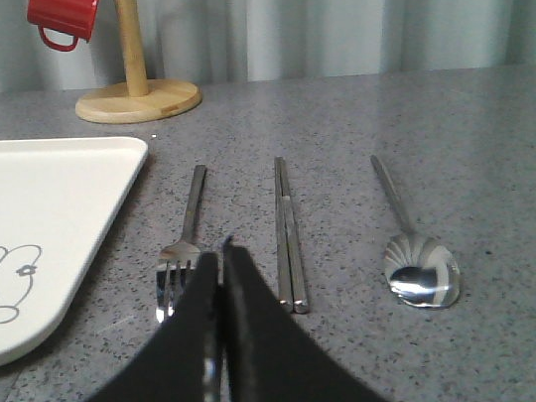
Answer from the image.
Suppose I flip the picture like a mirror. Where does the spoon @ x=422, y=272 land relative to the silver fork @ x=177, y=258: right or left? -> left
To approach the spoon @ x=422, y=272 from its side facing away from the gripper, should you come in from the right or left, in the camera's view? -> right
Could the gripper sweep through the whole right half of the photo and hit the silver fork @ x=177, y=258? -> no
